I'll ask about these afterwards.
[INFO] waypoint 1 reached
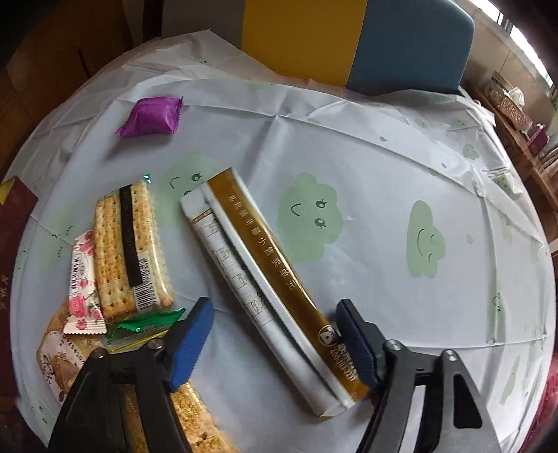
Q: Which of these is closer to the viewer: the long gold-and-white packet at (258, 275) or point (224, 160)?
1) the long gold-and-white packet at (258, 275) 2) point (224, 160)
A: 1) the long gold-and-white packet at (258, 275)
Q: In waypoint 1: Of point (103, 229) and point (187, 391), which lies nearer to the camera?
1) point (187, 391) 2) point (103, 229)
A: 1) point (187, 391)
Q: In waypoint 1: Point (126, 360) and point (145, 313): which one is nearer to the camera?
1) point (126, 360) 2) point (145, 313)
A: 1) point (126, 360)
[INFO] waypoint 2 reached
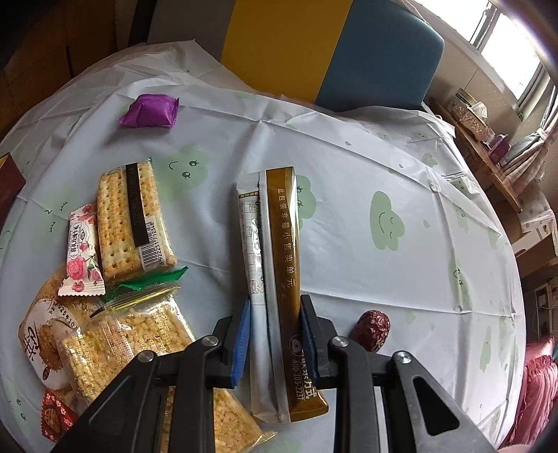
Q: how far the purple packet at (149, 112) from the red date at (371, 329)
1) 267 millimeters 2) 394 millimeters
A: 1) 267 millimeters
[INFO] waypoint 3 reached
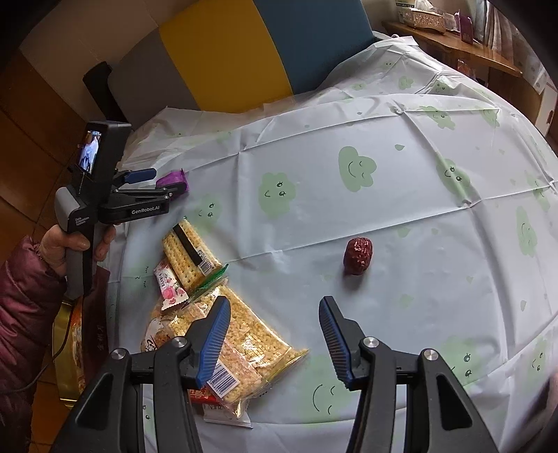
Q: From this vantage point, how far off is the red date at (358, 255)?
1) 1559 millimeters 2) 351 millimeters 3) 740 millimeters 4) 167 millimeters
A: 4) 167 millimeters
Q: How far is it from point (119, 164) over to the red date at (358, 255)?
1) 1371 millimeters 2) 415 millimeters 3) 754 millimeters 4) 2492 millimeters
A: 3) 754 millimeters
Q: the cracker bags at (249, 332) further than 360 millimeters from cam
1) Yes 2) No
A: 2) No
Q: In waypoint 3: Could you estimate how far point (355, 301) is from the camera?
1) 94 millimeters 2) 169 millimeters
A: 2) 169 millimeters
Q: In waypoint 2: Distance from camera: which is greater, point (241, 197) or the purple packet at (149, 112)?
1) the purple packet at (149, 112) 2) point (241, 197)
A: 1) the purple packet at (149, 112)
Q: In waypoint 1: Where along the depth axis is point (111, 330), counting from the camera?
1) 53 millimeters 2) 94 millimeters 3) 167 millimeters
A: 2) 94 millimeters
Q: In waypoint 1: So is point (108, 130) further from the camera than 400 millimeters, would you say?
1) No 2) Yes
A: 1) No
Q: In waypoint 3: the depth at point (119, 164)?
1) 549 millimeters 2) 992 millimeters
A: 1) 549 millimeters
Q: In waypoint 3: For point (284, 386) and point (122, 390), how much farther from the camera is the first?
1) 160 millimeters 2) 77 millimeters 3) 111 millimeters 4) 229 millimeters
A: 3) 111 millimeters
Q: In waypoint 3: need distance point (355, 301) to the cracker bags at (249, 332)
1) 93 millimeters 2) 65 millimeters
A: 1) 93 millimeters
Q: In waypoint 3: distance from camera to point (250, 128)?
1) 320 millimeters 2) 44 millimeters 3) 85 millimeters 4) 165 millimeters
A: 1) 320 millimeters
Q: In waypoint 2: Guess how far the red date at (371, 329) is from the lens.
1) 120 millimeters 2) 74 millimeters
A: 1) 120 millimeters
